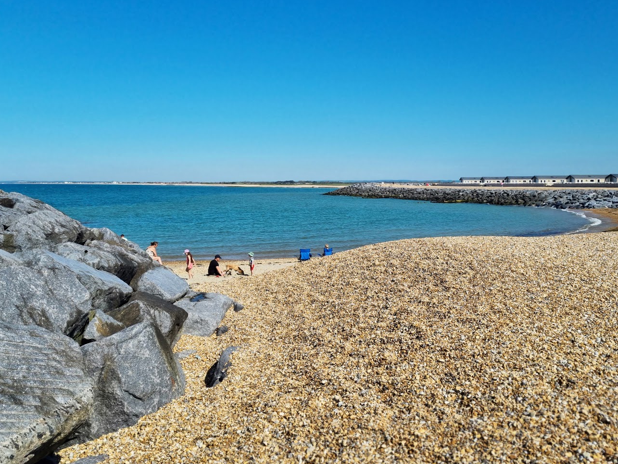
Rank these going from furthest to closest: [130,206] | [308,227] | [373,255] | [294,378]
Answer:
[130,206] → [308,227] → [373,255] → [294,378]

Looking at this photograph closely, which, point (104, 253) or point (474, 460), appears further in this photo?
point (104, 253)

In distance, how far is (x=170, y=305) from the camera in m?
10.5

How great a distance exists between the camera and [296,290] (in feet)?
44.5

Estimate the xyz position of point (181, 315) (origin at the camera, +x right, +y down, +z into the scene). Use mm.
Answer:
(-3118, 2037, 10503)

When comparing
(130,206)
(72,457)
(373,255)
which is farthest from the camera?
(130,206)

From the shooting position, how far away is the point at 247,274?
2011 cm

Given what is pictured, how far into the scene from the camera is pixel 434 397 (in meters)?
6.71

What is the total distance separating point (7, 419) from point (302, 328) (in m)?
6.21

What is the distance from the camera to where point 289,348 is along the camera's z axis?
960 centimetres

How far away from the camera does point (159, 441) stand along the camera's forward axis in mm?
6693

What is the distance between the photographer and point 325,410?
6778mm

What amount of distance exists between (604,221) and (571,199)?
2533cm

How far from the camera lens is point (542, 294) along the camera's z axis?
33.4 ft

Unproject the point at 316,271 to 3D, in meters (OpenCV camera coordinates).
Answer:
(0.30, 1.43, 14.94)

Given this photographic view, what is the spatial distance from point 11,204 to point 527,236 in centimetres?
3306

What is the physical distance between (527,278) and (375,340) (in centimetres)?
533

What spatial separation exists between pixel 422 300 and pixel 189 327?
245 inches

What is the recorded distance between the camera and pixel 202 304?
12.1 meters

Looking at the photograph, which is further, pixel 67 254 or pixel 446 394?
pixel 67 254

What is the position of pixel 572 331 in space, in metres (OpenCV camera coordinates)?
(5.49, 2.07, 8.24)

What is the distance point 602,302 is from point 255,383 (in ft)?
27.4

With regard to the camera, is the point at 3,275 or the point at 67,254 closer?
the point at 3,275
